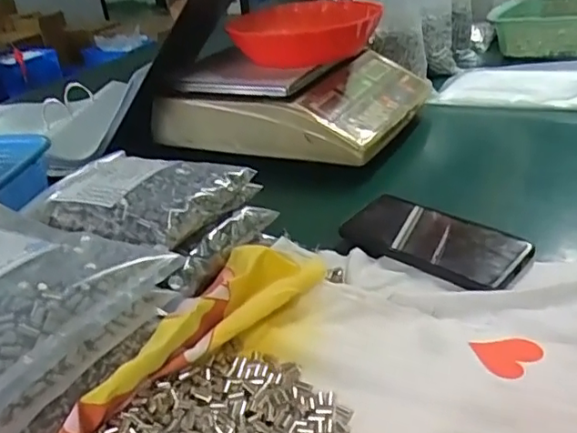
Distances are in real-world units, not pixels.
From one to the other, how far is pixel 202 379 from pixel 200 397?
0.019 meters

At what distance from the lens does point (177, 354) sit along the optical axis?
41.1cm

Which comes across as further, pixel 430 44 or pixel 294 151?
pixel 430 44

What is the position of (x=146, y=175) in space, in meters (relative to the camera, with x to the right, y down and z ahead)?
(-0.122, -0.035, 0.492)

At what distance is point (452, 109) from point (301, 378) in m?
0.582

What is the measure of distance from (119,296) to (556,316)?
31.3 centimetres

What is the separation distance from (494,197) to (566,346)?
0.853 feet

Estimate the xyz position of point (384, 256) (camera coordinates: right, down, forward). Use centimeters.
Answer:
(8.7, 3.7, 52.0)

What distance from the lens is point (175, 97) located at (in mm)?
765

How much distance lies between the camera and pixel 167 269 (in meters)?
0.397

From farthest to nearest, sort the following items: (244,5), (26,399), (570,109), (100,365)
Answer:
1. (244,5)
2. (570,109)
3. (100,365)
4. (26,399)

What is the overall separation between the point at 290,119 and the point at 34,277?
39.4 centimetres

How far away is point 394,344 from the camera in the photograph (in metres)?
0.421

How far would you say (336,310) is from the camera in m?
0.454

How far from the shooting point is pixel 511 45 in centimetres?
101.0

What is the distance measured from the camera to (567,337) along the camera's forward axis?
40.2 cm

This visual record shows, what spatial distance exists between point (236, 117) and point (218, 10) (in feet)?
3.429

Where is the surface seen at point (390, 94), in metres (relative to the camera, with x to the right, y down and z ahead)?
(0.138, -0.165, 0.776)

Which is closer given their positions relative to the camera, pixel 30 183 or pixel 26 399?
pixel 26 399

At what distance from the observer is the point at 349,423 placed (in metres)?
0.364

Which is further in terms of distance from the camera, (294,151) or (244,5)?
(244,5)

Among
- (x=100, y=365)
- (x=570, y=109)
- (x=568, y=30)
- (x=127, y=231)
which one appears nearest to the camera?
(x=100, y=365)

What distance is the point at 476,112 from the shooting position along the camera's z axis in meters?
0.841
